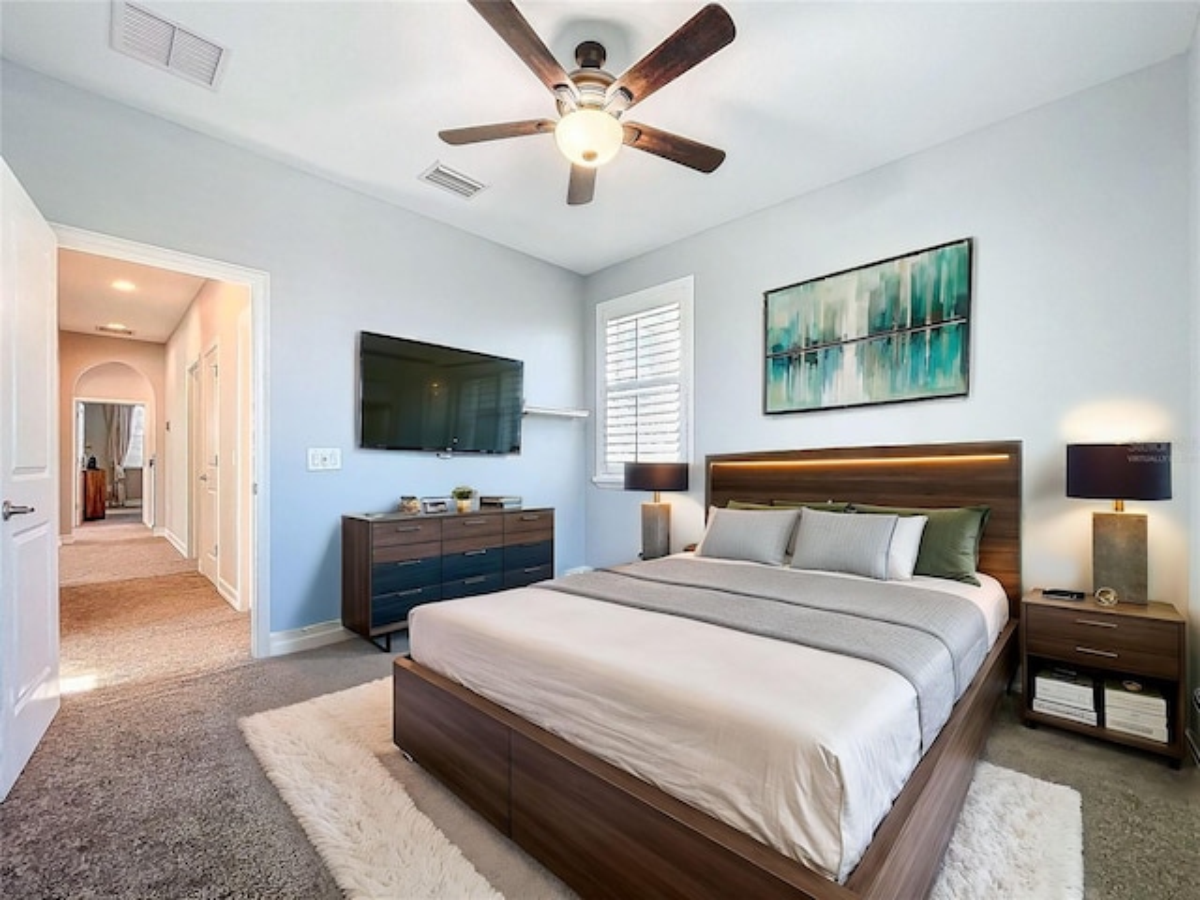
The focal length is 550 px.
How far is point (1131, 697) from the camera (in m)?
2.205
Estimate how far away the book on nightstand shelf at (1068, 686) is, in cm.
235.5
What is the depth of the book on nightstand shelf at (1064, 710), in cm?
232.8
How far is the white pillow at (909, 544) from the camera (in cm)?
267.8
